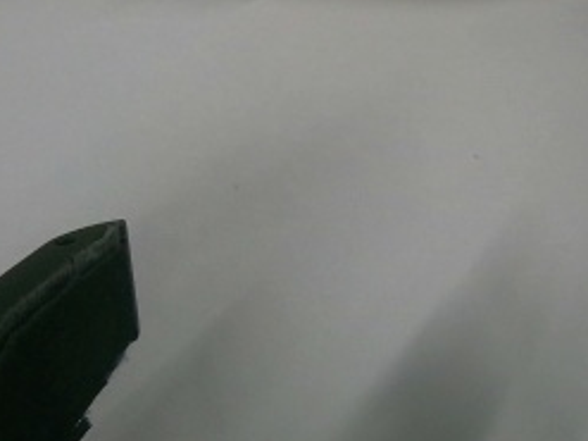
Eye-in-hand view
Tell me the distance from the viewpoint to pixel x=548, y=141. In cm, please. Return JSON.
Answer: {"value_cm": 16.3}
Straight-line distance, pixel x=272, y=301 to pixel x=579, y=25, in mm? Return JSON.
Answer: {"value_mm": 169}
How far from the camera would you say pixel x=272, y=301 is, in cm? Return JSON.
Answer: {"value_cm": 12.8}
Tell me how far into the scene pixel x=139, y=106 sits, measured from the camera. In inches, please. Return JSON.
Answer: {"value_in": 6.0}
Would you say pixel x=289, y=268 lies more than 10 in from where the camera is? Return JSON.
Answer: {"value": false}
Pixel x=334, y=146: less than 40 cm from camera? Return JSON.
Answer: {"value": true}
